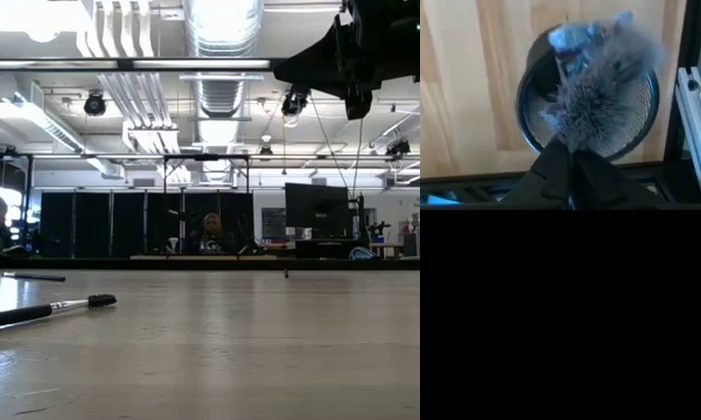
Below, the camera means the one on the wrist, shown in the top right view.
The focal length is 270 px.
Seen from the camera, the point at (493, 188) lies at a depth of 28 centimetres.
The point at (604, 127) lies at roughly 10 centimetres from the camera.
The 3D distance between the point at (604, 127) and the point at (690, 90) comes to 20 centimetres.
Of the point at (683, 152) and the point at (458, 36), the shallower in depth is the point at (458, 36).
